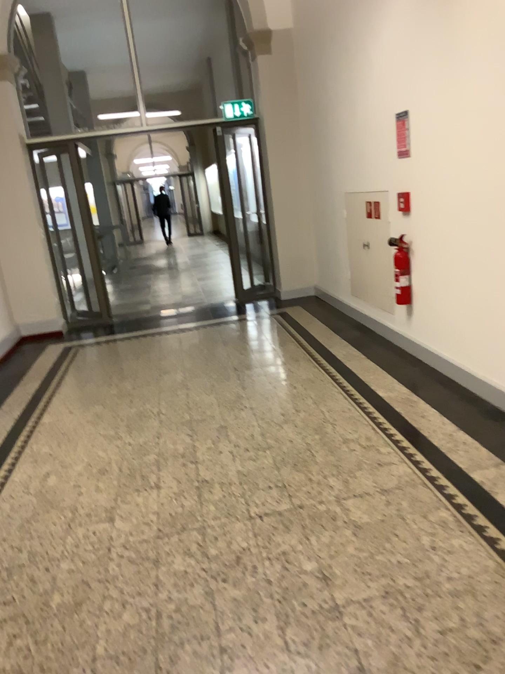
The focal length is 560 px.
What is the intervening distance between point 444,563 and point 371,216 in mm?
3245

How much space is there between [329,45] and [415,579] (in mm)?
4603

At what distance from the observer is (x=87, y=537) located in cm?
243

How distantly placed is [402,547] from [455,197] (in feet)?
6.95

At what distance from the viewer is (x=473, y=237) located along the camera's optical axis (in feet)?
10.5

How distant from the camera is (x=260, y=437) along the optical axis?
3186mm

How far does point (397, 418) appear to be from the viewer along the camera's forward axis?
3.21 metres

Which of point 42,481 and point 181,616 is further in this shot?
point 42,481

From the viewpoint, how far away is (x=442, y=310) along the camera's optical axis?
3744 millimetres

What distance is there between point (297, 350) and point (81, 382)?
1.83 meters

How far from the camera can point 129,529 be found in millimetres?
2451

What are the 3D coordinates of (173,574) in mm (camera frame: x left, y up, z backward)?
(305, -911, -2129)

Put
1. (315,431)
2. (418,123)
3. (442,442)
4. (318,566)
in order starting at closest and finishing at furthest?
1. (318,566)
2. (442,442)
3. (315,431)
4. (418,123)

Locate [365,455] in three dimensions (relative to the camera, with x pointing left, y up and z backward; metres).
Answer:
(-0.57, -0.61, -2.83)

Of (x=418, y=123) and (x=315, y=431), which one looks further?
(x=418, y=123)

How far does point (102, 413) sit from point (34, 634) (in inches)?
80.1

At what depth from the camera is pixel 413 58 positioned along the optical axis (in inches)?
139

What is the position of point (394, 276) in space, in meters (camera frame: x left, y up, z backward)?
(-1.11, 0.46, -4.39)

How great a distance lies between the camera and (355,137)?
472 centimetres

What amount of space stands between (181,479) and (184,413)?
0.89 m

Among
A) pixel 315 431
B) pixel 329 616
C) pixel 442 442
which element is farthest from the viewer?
pixel 315 431

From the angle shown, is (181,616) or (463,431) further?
(463,431)

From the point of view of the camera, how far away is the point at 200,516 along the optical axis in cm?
249
